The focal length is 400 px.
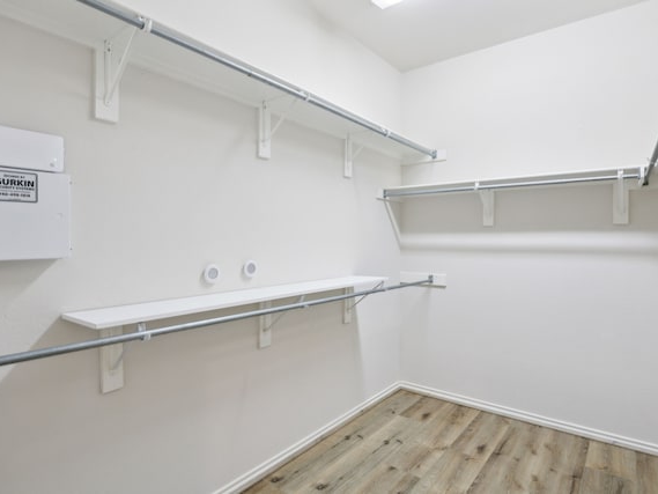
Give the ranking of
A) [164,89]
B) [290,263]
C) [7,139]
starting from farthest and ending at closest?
1. [290,263]
2. [164,89]
3. [7,139]

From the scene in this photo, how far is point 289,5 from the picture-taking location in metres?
2.18

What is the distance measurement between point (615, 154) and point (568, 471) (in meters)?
1.83

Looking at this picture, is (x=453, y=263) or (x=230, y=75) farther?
(x=453, y=263)

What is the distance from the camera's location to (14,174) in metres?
1.19

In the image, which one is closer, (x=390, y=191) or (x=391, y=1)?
(x=391, y=1)

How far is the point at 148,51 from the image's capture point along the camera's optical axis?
148 cm

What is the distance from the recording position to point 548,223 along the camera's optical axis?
2618mm

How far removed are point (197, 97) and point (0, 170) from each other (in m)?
0.80

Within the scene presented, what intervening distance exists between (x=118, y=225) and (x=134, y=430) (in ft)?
2.60

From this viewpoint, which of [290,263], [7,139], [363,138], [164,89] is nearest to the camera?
[7,139]

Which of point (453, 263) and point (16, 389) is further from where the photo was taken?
point (453, 263)

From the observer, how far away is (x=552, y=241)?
8.53 ft

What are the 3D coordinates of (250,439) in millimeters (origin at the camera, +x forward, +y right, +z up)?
(1966, -391, -953)

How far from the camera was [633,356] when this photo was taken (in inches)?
93.0

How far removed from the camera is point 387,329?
3.09 metres

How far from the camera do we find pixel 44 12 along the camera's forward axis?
1.24 m

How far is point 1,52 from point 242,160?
3.09 feet

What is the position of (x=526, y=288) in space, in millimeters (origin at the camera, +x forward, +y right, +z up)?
(2697, 1341, -282)

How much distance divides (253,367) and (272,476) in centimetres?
58

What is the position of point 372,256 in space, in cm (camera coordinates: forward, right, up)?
(290, 32, -7)

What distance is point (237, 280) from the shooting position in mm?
1905

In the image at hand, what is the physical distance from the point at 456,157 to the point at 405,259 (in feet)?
2.87
